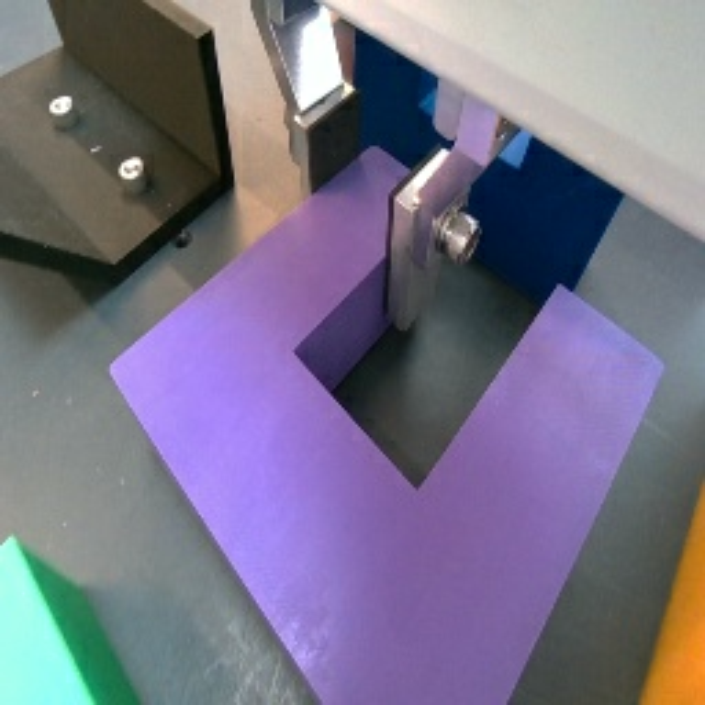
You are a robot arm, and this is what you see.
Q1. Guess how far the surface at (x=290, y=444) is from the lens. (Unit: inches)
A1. 4.3 in.

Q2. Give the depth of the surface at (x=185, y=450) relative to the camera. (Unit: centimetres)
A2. The camera is 10.7 cm from the surface at (x=185, y=450).

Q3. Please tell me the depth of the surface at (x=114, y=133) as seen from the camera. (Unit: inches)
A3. 7.3 in or so.

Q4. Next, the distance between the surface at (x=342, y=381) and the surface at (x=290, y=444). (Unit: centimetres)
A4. ~3.8 cm

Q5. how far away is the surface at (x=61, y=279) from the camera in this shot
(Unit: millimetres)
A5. 157 mm.

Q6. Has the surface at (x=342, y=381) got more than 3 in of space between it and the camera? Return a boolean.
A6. true

